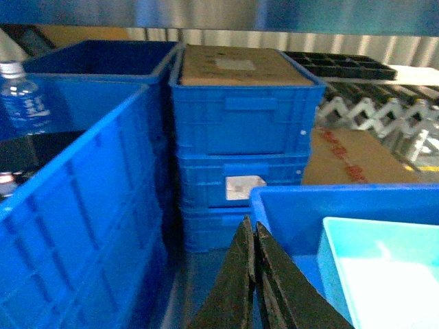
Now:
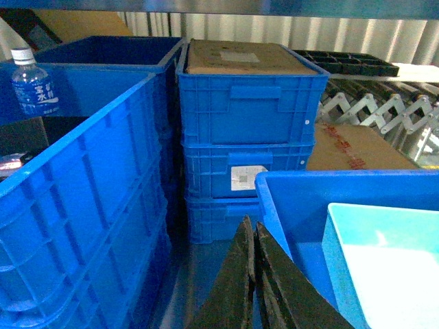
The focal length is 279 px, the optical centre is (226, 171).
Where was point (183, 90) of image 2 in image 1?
[177, 101]
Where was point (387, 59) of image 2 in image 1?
[386, 62]
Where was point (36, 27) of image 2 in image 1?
[28, 30]
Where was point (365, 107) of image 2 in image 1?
[363, 111]
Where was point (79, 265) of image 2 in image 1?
[68, 291]
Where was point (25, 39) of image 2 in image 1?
[19, 43]
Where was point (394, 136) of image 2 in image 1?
[391, 140]
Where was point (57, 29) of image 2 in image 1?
[51, 33]
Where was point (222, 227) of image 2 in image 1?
[218, 236]
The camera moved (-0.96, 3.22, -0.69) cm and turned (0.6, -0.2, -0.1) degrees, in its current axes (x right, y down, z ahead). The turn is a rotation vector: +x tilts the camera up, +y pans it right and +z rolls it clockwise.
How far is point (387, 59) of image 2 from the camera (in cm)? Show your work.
Same point in image 1: (386, 62)
Lens distortion: small
Without the rotation = (386, 62) rotated by (-0.6, 0.2, 0.1) degrees = (387, 65)
Shift in y = 65 - 59 = 6 px, too small to triangulate
Depth ~ 157.0 cm
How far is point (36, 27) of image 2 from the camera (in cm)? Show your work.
Same point in image 1: (28, 30)
Lens distortion: small
Without the rotation = (28, 30) rotated by (-0.6, 0.2, 0.1) degrees = (31, 34)
Shift in y = 34 - 27 = 7 px, too small to triangulate
Depth ~ 98.3 cm
